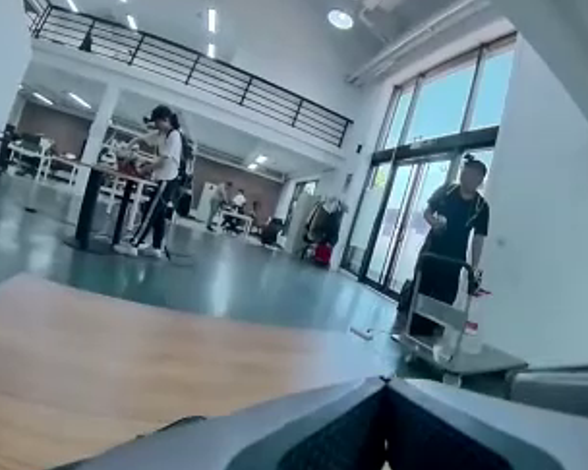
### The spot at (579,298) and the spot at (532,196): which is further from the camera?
The spot at (532,196).

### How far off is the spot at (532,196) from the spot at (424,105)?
Around 3.27 m.

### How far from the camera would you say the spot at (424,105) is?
Around 4.71 m.

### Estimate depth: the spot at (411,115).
Around 4.92 m.

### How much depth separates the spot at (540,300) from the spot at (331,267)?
Around 4.10 m.

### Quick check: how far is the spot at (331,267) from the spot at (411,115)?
Around 3.43 m.

